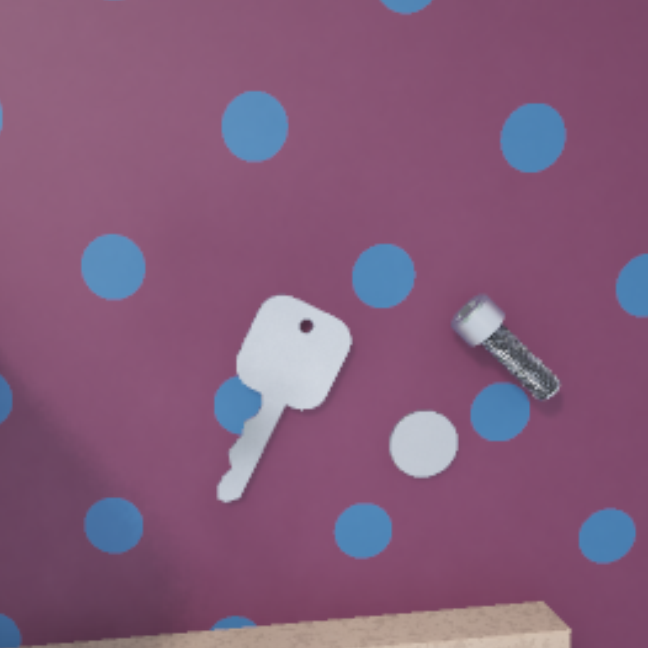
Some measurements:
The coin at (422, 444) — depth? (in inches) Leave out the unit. 9.0
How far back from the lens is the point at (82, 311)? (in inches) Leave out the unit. 8.4
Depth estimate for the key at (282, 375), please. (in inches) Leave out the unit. 8.7
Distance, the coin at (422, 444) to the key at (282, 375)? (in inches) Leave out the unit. 1.8
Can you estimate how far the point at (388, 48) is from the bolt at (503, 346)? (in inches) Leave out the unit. 3.3
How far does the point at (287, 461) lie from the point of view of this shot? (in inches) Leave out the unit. 8.9
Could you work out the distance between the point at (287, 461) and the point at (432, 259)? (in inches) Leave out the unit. 2.7
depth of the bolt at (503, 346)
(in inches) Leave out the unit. 8.7
